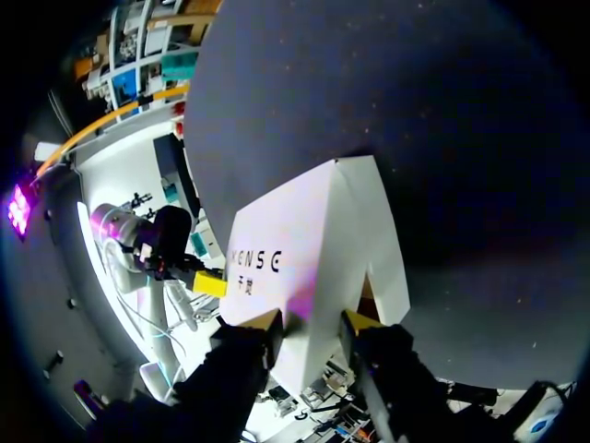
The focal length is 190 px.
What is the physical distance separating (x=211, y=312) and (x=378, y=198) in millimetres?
1903

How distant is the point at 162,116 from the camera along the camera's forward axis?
2.00 metres

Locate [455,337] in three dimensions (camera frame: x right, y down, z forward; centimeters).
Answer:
(13.9, 9.5, 12.3)

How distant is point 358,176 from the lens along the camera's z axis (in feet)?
0.35

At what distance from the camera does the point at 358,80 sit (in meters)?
0.10

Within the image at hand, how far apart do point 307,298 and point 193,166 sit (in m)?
0.72

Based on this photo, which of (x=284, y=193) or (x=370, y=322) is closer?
(x=370, y=322)

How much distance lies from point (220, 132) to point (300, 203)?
0.30 metres

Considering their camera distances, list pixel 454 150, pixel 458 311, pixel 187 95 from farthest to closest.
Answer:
pixel 187 95
pixel 458 311
pixel 454 150

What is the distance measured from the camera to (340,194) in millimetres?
99

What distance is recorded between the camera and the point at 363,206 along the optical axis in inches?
4.15

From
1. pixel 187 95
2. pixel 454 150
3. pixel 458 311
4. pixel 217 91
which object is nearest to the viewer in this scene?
pixel 454 150

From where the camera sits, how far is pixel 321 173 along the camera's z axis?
0.344 ft

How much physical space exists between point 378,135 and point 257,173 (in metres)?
0.19

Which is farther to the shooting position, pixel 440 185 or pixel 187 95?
pixel 187 95

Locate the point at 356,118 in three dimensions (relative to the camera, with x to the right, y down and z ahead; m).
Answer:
(0.035, -0.087, 0.120)

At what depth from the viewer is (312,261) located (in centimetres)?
10.0

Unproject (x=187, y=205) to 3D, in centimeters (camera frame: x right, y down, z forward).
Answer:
(-85.1, -22.0, 116.0)

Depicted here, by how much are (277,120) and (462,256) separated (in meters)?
0.21

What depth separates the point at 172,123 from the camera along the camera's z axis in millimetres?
2208

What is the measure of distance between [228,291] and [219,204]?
330 millimetres

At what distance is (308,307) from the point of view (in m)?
0.10
